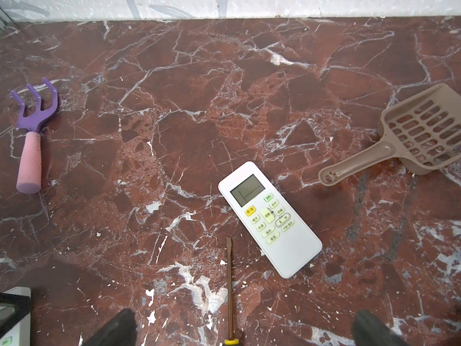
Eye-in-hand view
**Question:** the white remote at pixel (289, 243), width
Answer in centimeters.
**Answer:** My estimate is 5.5 cm.

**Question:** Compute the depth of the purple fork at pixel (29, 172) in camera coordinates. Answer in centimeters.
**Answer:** It's 31.7 cm away.

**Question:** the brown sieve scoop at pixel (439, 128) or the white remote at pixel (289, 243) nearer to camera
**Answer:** the white remote

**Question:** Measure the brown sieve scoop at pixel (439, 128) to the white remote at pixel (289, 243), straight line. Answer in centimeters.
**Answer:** About 23.5 cm.

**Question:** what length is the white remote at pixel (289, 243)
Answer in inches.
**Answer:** It measures roughly 5.1 in.

